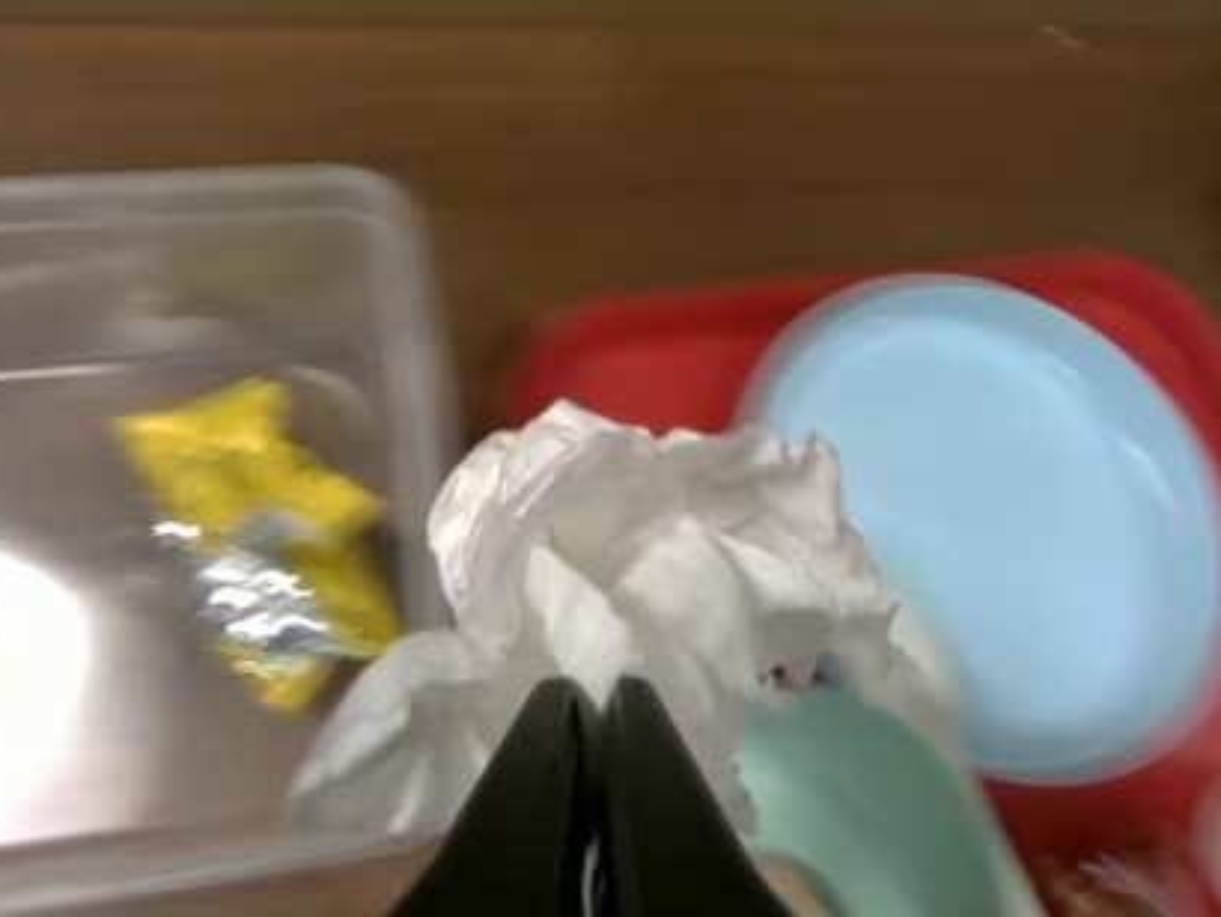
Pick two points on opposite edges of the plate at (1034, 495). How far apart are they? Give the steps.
Actual size: about 19.6 cm
Opposite edges: (880, 283), (1176, 738)
Apparent size = sqrt((1176 - 880)^2 + (738 - 283)^2) = 543 px
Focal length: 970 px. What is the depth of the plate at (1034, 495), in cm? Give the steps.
Depth = focal length * actual size / apparent size = 970 * 19.6 / 543 = 35.0 cm
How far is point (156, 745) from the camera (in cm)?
30.6
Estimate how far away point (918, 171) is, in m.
0.438
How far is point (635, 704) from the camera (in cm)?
8.4
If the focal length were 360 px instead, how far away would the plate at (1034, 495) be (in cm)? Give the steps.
Depth = focal length * actual size / apparent size = 360 * 19.6 / 543 = 13.0 cm
